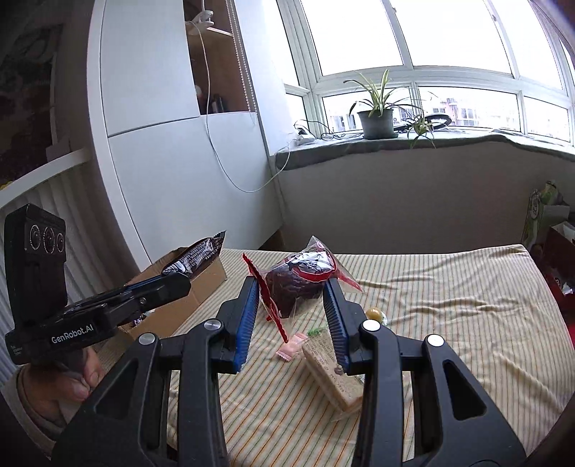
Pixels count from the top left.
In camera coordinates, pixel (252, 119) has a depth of 78.0 cm.
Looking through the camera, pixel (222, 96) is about 77.9 cm away.
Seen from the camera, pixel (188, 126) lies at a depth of 52.6 cm.
